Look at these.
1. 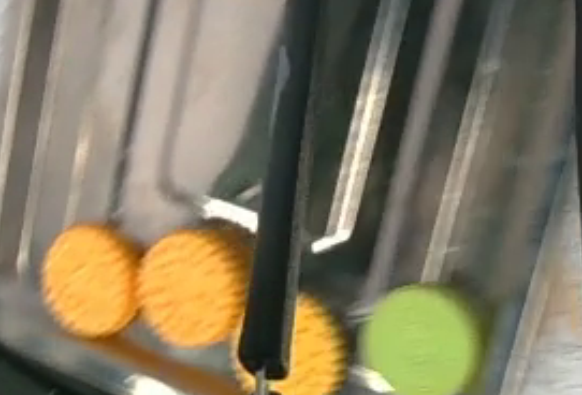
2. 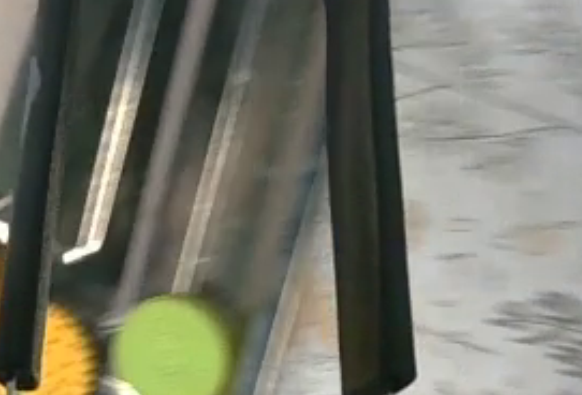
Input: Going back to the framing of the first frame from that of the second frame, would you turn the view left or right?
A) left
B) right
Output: A)
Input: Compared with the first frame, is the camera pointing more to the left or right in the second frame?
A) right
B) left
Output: A)
